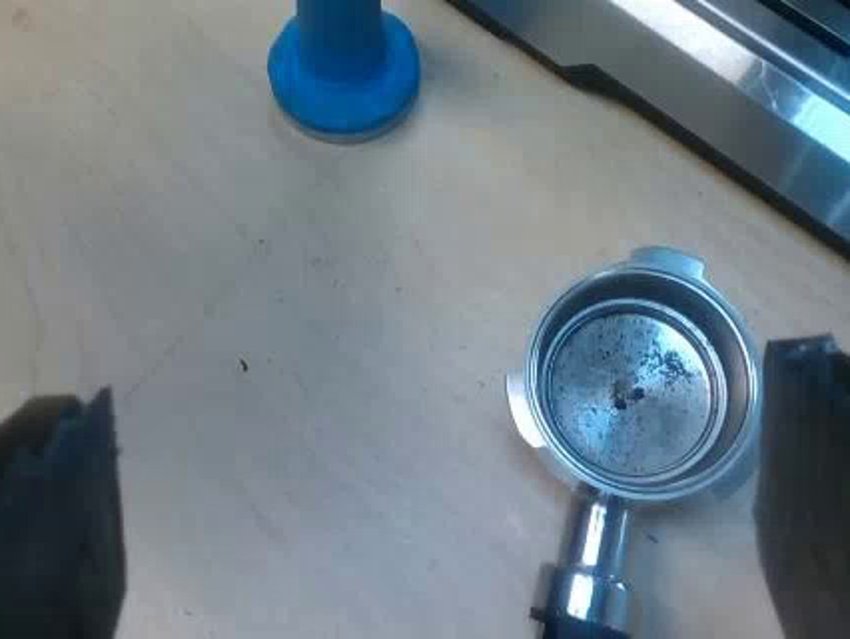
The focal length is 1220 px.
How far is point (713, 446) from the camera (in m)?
0.31
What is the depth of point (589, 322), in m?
0.32
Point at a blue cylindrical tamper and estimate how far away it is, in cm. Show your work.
Position in the image: (340, 50)
Edge pixels: (280, 31), (410, 31)
Size in pixels = 410 − 280 = 130 px
Actual size ≈ 4.3 cm
Distance from the camera = focal length × actual size / size in pixels = 1220 × 4.3 / 130 = 40.4 cm
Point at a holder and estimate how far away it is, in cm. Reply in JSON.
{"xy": [641, 380], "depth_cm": 32.3}
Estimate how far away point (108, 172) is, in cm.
40.1
